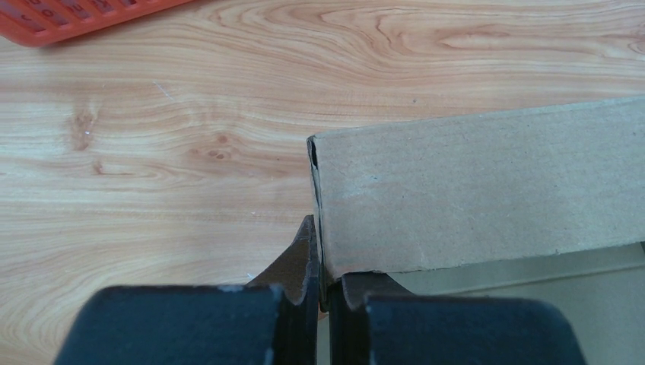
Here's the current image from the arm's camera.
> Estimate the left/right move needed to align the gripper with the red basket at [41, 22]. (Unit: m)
left by 0.171
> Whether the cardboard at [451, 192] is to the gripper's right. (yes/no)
yes
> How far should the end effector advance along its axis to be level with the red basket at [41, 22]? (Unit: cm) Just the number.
11.7
